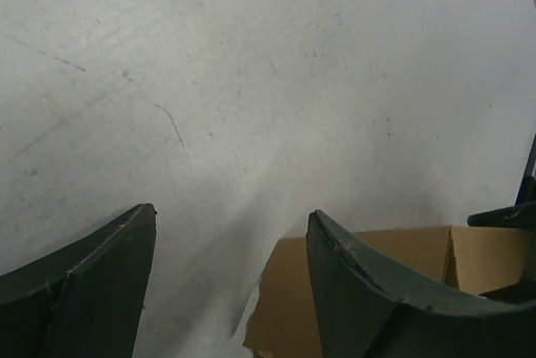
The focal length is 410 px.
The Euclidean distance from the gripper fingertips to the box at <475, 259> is 0.090m.
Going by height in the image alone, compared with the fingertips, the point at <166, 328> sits lower.
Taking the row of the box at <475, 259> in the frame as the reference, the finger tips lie above it.
